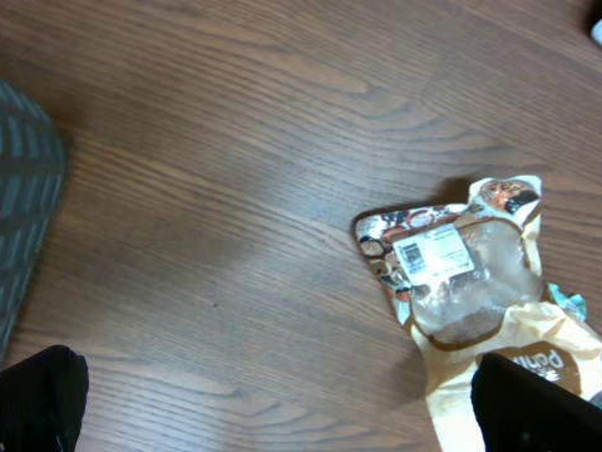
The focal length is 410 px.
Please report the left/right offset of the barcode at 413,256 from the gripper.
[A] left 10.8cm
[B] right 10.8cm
B
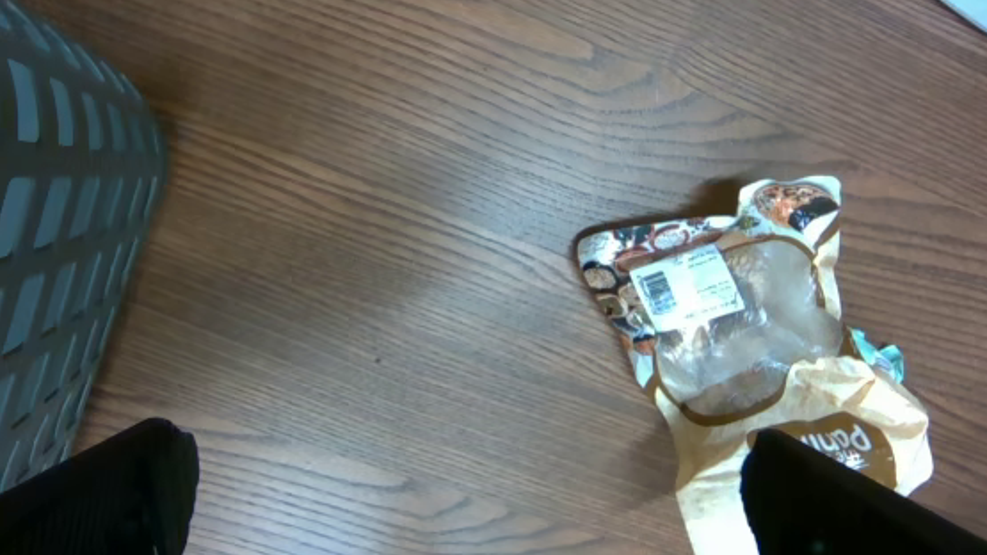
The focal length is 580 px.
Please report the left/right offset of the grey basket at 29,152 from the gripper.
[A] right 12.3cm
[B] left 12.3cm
B
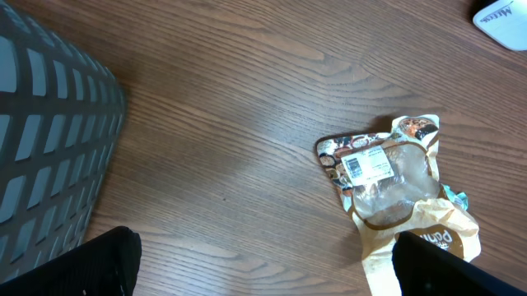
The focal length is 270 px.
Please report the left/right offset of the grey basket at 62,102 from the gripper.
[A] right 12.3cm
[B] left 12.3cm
B
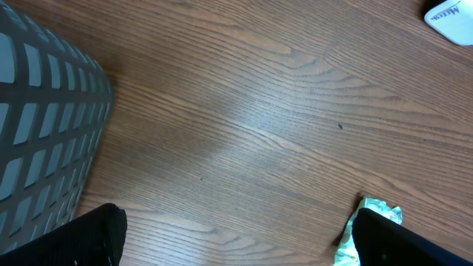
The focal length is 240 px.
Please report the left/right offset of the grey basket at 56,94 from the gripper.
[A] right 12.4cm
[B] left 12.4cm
B
